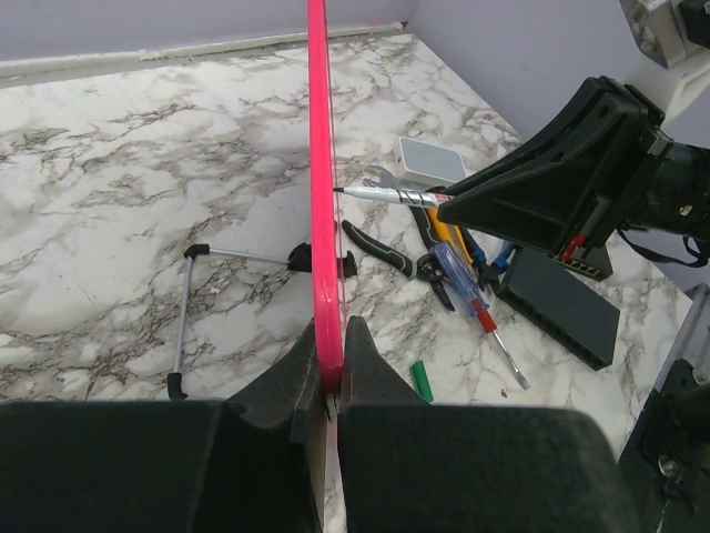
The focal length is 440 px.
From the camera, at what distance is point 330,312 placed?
0.101 m

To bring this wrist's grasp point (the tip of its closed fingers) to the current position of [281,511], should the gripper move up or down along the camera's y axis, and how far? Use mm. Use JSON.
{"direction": "down", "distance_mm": 18}

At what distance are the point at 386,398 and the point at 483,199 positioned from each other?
0.746 feet

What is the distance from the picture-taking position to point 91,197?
412mm

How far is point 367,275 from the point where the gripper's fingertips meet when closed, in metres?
0.337

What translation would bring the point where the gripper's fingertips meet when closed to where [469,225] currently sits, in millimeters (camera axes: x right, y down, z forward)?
(83, -50, 149)

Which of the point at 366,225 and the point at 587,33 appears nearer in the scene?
the point at 366,225

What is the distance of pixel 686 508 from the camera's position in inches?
18.71

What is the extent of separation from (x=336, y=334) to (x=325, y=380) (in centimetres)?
1.2

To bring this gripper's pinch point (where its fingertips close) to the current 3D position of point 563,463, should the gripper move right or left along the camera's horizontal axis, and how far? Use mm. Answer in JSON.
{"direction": "right", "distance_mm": 22}

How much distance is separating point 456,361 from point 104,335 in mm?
337

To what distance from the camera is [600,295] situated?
586mm

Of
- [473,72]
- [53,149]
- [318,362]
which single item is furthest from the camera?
[473,72]

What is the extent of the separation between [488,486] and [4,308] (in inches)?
16.40

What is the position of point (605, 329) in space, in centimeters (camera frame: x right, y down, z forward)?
(31.6, 7.3, 55.3)

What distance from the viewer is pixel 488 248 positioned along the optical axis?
1.932 ft

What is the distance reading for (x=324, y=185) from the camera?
11.4 cm

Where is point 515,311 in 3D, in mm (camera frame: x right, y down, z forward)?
(196, 50, 544)

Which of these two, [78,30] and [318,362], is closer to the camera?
[318,362]

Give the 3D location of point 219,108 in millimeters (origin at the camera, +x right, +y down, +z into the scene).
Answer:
(-174, -204, 540)

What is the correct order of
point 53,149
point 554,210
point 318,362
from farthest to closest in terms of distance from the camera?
point 53,149 > point 554,210 > point 318,362

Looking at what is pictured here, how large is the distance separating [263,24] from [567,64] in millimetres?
506

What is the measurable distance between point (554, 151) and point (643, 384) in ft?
1.469

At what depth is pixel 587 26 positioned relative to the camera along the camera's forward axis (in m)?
0.689

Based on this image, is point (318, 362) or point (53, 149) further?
point (53, 149)

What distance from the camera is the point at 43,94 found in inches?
17.86

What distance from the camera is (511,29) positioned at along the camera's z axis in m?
0.767
